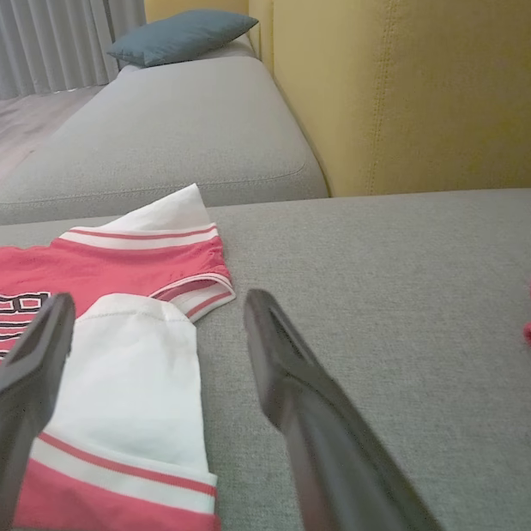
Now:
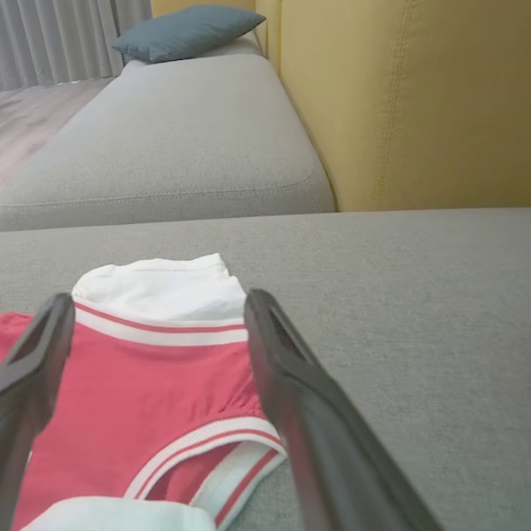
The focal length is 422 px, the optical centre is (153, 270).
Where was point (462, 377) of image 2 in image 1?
[453, 341]
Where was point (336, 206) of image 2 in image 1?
[329, 193]
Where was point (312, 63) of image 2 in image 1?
[303, 59]
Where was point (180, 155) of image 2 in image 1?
[174, 150]
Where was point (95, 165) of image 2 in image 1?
[90, 162]
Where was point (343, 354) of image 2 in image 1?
[334, 323]
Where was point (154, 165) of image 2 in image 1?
[148, 159]
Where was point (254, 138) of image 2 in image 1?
[247, 132]
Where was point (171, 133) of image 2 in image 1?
[164, 129]
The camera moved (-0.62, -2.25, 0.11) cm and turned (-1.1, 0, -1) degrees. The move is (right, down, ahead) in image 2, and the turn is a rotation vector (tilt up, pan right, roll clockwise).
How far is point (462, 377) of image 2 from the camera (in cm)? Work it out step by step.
Match in image 1: (453, 341)
Lens distortion: too large to triangulate
Depth by eye ≈ 24.0 cm
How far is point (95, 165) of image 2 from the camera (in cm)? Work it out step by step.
Match in image 1: (90, 162)
Lens distortion: small
Corrected for the turn = (90, 162) rotated by (1.1, 0, 1) degrees = (92, 152)
Shift in y = 152 - 165 = -13 px
Pixels from centre = 152 - 270 = -118 px
Depth = (focal length × move down - pixels from centre × move ahead) / shift = (422 × (-2.25) - (-118) × 0.11) / (-13) = (-949.5 - (-12.98)) / (-13) = -936.52 / (-13) = 72.0 cm
